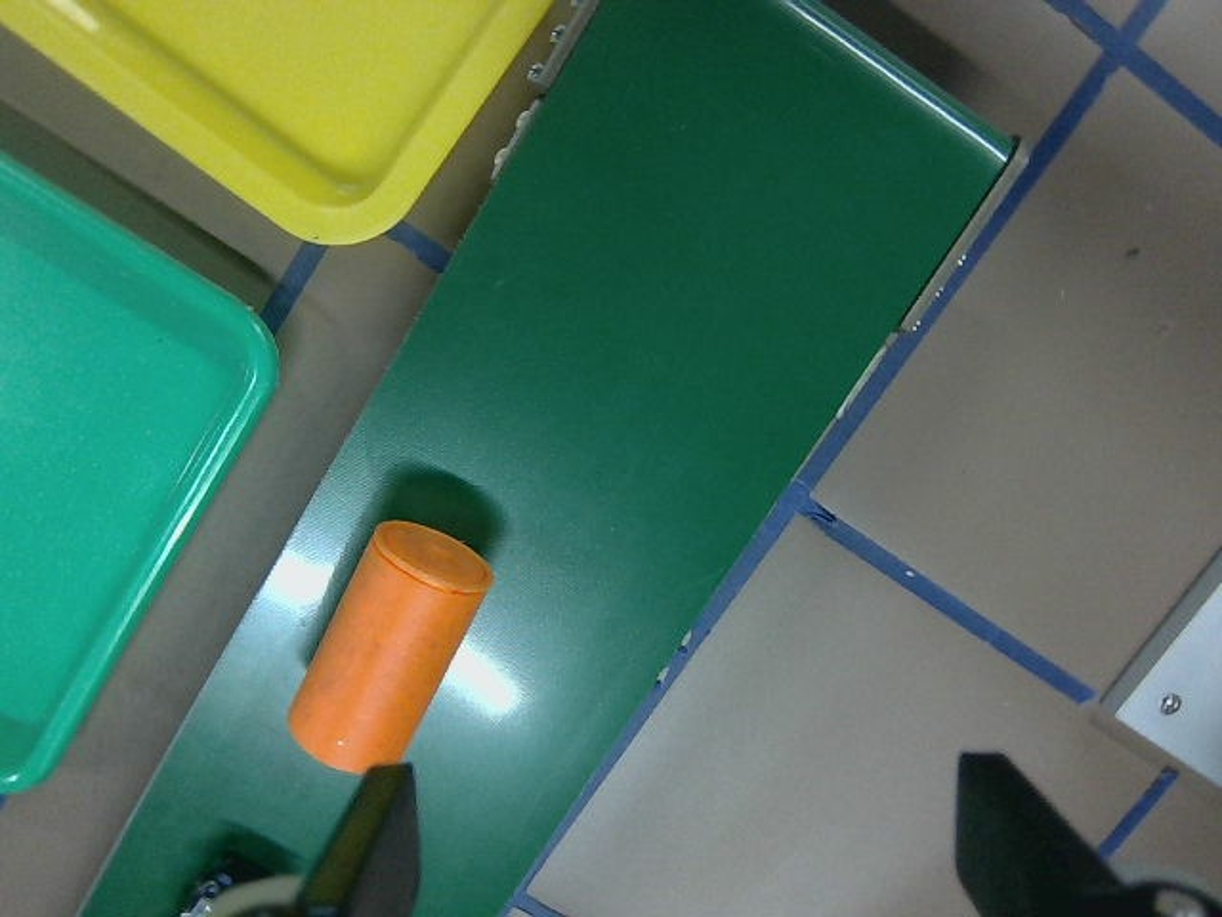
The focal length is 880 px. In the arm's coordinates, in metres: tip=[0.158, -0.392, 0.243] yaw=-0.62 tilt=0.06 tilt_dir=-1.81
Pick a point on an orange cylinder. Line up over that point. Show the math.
Orange cylinder: at (417, 587)
Spot straight below the gripper: (636, 543)
Error right in the picture: about -0.078 m
Error up in the picture: about -0.006 m
Picture right, in the arm's axes = (cos(yaw), sin(yaw)) = (cos(-0.62), sin(-0.62)) = (0.814, -0.581)
Picture up, in the arm's axes = (-sin(yaw), cos(yaw)) = (0.581, 0.814)
Move = error right * picture right + error up * picture up = -0.078 * (0.814, -0.581) + (-0.006) * (0.581, 0.814) = (-0.067, 0.040) m
Target = tip + move = (0.158, -0.392) + (-0.067, 0.040) = (0.091, -0.352) m
Distance to move = sqrt((-0.067)^2 + 0.040^2) = 0.078 m
Lined up to begin with (within 0.02 m)? 0.078 >= 0.02, so no
